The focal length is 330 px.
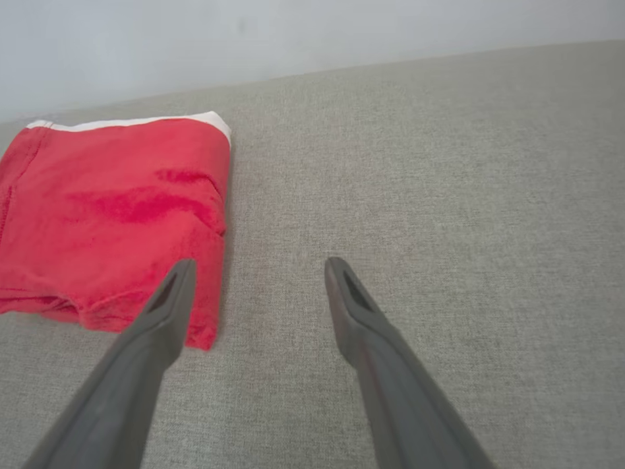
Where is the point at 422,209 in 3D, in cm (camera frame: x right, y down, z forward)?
(7.0, -1.6, 21.8)

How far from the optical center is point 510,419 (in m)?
0.15

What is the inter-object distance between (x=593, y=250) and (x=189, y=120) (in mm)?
267

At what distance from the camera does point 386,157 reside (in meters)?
0.25

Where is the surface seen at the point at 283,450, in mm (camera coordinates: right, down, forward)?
(-14, 105, 148)

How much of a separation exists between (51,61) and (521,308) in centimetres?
66.3

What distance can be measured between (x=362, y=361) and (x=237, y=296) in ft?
0.42

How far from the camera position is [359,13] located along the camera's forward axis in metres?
0.44

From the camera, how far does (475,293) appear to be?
18.4cm

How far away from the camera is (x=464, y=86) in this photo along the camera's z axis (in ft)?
0.98

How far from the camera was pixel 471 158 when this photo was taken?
24.2 centimetres

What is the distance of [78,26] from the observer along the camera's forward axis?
1.400 ft

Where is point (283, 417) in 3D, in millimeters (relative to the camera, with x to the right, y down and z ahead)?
(-14, 92, 155)

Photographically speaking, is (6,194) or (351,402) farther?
(6,194)

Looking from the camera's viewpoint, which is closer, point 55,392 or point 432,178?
point 55,392

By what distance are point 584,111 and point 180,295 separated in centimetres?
32.0

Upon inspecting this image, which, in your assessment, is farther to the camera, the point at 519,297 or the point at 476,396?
the point at 519,297

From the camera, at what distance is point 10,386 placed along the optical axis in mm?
169

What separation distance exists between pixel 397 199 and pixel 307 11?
0.34m

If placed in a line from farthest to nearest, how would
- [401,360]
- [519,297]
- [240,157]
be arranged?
[240,157] > [519,297] > [401,360]

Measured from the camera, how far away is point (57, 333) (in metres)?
0.18

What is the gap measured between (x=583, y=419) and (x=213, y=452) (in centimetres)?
17.4

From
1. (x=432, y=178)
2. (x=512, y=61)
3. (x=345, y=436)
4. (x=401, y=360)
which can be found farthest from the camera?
(x=512, y=61)
